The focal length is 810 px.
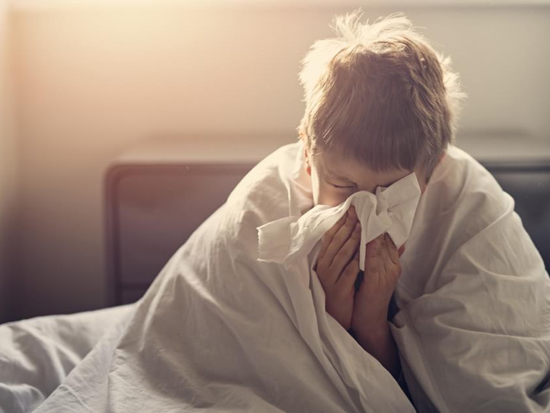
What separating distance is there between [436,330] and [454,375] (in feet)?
0.22

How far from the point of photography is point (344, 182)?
1028mm

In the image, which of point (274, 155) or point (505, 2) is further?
point (505, 2)

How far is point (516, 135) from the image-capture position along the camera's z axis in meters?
1.84

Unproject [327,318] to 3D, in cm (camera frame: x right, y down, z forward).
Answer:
(7, 14, 104)

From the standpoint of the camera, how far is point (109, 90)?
6.12ft

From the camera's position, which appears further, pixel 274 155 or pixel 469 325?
pixel 274 155

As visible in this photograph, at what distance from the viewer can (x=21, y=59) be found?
187 centimetres

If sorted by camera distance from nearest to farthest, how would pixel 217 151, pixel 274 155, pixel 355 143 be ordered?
pixel 355 143, pixel 274 155, pixel 217 151

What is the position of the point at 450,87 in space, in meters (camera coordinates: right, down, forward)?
(0.24, -0.17, 1.13)

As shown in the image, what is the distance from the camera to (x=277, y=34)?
5.91 feet

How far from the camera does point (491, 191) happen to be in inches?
45.0

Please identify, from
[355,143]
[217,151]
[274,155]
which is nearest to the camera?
[355,143]

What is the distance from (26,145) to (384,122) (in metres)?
1.15

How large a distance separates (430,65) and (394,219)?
21 centimetres

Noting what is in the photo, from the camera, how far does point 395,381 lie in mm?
1002

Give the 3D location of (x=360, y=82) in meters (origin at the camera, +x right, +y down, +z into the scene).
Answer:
(0.11, -0.16, 1.03)

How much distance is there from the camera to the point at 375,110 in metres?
1.01

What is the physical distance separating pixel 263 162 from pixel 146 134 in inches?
29.1

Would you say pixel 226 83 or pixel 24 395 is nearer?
pixel 24 395

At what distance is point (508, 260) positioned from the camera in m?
1.09

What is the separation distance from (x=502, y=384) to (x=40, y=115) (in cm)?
131

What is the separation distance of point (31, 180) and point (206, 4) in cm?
59
